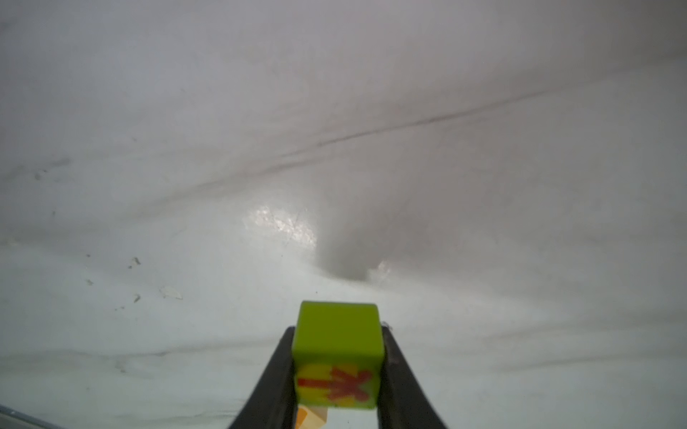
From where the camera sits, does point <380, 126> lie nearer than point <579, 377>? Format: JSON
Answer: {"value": true}
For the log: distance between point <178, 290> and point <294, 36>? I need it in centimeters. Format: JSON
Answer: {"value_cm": 13.4}
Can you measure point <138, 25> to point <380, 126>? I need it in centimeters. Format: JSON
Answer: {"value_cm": 9.9}
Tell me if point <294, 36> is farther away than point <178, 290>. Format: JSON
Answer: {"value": false}
